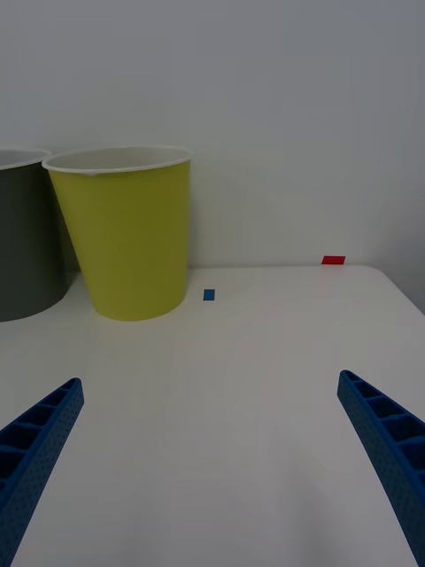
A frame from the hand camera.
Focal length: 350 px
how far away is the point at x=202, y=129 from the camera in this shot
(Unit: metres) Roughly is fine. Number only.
0.56
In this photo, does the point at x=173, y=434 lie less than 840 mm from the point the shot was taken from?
Yes
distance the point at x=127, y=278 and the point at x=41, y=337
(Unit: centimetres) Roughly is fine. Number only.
16
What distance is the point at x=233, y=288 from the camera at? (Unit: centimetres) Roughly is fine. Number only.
60
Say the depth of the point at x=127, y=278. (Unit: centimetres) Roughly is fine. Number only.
49
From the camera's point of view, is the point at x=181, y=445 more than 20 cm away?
Yes
